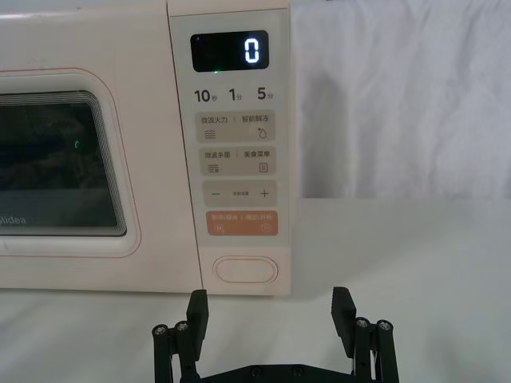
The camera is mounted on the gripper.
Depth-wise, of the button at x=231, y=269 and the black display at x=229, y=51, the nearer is the black display.
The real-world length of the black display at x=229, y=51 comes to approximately 0.052 m.
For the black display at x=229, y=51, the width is 0.023 m.
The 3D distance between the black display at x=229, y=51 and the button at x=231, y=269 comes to 0.177 m.
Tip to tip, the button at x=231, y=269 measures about 0.056 m.
